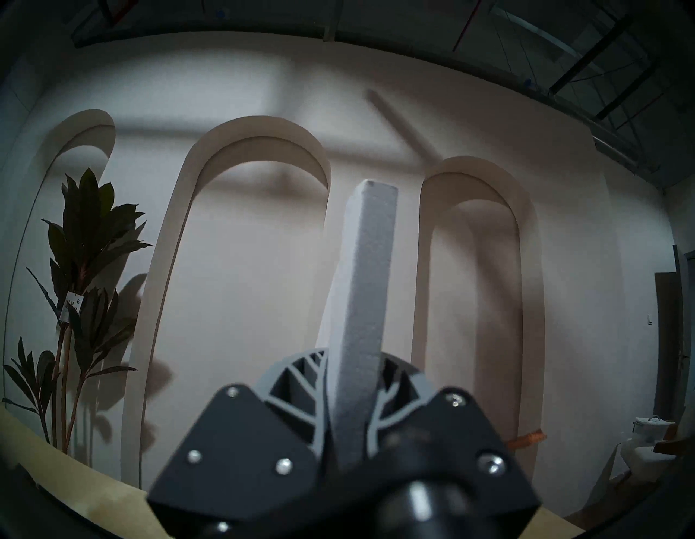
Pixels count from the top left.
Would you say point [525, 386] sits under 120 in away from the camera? yes
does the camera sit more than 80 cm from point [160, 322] yes
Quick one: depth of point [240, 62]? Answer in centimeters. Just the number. 151.3
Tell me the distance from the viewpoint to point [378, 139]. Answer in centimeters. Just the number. 149.0
